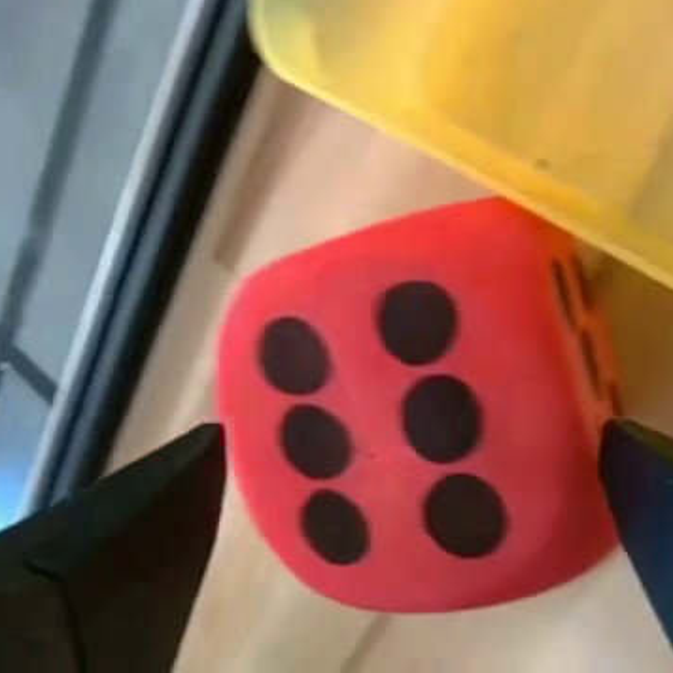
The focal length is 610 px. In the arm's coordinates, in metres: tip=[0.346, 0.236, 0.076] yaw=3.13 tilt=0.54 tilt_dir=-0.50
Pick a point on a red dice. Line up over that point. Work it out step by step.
Red dice: at (416, 390)
Spot straight below the gripper: (435, 433)
Error right in the image ≈ -0.004 m
Error up in the image ≈ 0.008 m
Image right, in the arm's axes = (cos(yaw), sin(yaw)) = (cos(3.13), sin(3.13)) = (-1.000, 0.012)
Image up, in the arm's axes = (-sin(yaw), cos(yaw)) = (-0.012, -1.000)
Move = error right × image right + error up × image up = -0.004 × (-1.000, 0.012) + 0.008 × (-0.012, -1.000) = (0.004, -0.008) m
Goal = tip + move = (0.346, 0.236) + (0.004, -0.008) = (0.350, 0.228) m
Distance to move = √(0.004² + (-0.008)²) = 0.009 m
Already lined up (within 0.02 m)? 0.009 < 0.02, so yes
